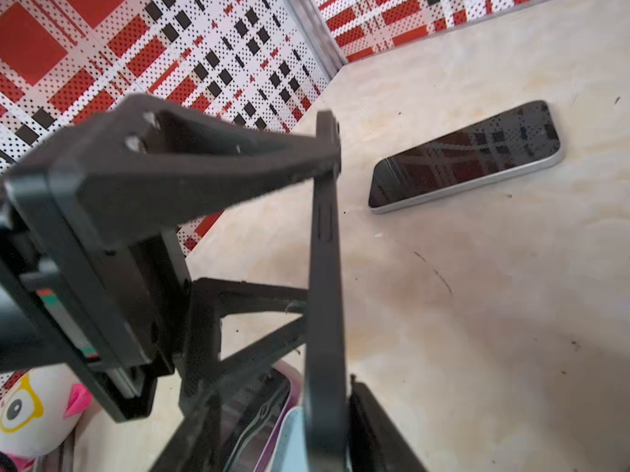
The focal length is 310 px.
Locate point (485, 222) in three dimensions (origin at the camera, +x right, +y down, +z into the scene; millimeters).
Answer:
(122, -9, 237)

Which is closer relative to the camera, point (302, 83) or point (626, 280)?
point (626, 280)

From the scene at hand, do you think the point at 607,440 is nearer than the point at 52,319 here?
No

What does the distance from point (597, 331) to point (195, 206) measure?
0.652 ft

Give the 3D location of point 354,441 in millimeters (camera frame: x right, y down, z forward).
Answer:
(11, 53, 87)

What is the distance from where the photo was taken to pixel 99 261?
0.265 feet

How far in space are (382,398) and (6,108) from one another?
557mm

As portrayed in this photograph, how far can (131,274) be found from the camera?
98 millimetres

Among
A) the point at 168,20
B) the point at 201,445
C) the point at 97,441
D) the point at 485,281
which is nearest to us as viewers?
the point at 201,445

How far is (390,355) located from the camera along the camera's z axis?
0.215 metres

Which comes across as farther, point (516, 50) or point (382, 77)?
point (382, 77)

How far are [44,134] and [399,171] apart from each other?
0.490 m

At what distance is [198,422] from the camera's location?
0.241 feet

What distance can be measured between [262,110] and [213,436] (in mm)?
598

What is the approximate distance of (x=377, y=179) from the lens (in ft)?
1.064

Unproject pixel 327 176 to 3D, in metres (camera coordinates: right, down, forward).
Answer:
(0.004, -0.019, 0.105)

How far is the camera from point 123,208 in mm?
73

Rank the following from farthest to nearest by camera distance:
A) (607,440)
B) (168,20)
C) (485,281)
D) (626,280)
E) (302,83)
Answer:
(302,83) → (168,20) → (485,281) → (626,280) → (607,440)

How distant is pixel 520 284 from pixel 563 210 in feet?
0.184

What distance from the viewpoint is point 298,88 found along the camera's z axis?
0.640 meters

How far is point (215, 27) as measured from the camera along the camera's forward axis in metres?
0.520

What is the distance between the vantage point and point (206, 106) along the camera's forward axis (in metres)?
0.537
